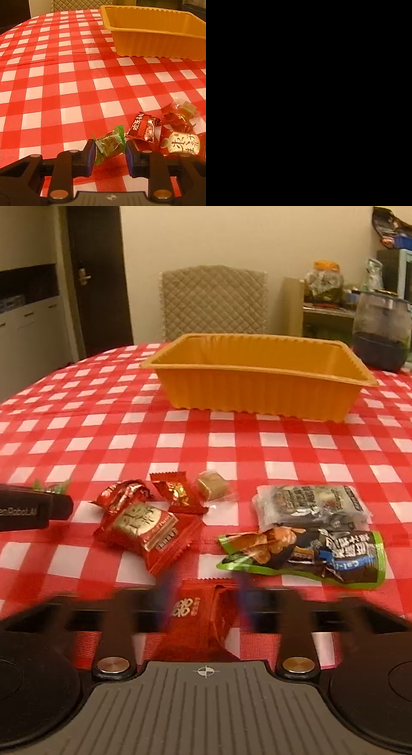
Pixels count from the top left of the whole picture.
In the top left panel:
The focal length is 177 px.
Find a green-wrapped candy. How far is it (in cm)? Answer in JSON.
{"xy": [110, 146], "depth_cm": 15.0}
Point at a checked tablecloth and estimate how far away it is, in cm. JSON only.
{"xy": [33, 84], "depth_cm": 27.0}
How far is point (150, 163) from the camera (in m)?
0.087
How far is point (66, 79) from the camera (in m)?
0.281
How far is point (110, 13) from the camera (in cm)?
42.8
